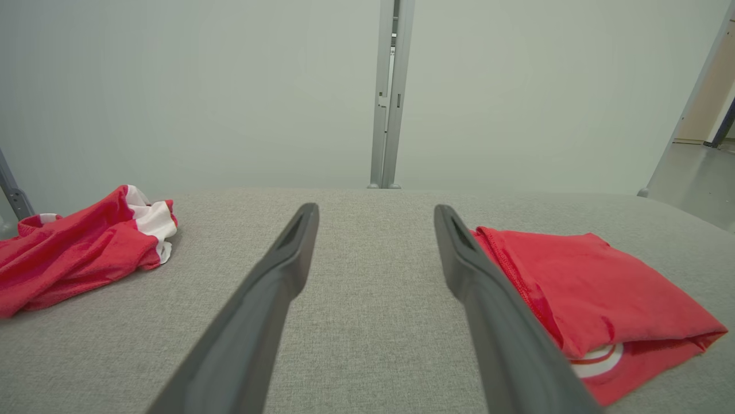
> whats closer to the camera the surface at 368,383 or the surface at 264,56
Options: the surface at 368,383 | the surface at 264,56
the surface at 368,383
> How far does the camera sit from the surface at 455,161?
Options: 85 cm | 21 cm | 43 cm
85 cm
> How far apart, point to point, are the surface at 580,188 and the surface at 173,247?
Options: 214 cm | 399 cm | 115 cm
115 cm
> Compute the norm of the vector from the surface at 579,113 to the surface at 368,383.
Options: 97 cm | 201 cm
97 cm
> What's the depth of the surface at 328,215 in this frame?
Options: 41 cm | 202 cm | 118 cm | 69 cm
41 cm
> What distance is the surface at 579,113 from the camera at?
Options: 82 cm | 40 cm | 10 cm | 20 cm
82 cm
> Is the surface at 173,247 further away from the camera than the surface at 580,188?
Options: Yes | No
No
